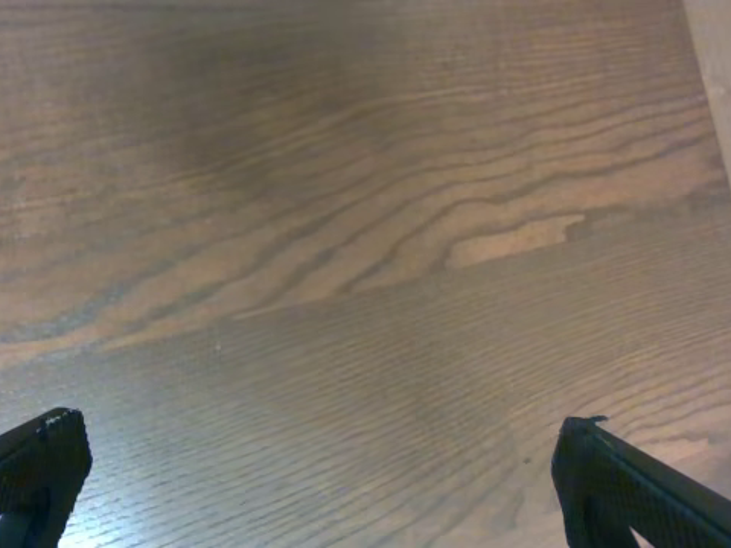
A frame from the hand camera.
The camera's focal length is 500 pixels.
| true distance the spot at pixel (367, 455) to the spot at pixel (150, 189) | 21.1 centimetres |
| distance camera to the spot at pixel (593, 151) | 39.9 centimetres |
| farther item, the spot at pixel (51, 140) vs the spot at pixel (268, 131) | the spot at pixel (268, 131) |
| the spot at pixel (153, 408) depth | 27.0 centimetres |
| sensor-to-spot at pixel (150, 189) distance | 28.1 centimetres |
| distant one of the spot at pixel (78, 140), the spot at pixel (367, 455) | the spot at pixel (367, 455) |
